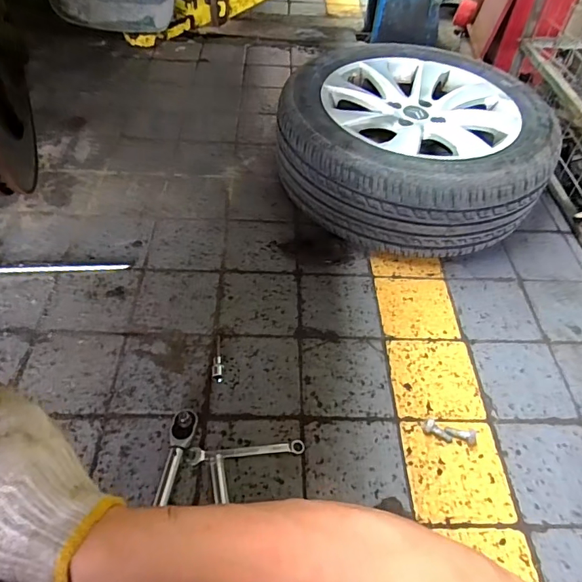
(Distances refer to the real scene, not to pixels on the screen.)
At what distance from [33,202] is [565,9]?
4.529 ft

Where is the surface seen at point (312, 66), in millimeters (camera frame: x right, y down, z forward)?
(51, -524, 1033)

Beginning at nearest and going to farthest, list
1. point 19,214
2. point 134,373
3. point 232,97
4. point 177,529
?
point 177,529 → point 134,373 → point 19,214 → point 232,97

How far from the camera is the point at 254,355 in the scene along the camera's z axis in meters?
0.779

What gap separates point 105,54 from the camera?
4.914 feet

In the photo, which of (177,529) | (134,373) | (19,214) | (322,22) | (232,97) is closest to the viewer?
(177,529)

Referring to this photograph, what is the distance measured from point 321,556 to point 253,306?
0.603m

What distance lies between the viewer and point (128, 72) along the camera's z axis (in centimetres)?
138.9

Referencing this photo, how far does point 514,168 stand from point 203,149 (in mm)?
739

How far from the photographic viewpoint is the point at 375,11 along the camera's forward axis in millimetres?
1518

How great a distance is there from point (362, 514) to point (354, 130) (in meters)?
0.782

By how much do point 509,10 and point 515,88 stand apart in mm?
559

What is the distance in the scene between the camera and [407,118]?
0.976 m

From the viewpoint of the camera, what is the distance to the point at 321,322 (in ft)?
2.723

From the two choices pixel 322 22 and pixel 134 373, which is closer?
pixel 134 373

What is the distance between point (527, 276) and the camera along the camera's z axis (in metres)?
0.919

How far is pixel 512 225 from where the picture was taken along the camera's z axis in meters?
0.913

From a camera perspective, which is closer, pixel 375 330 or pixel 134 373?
pixel 134 373

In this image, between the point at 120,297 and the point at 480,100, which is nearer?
the point at 120,297

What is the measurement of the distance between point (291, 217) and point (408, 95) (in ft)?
1.334

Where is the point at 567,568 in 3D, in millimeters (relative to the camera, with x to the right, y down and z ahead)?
(371, 373, 595)

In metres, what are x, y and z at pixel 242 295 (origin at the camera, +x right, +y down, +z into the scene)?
(-0.093, 0.008, 0.859)

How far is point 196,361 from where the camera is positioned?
0.761 meters
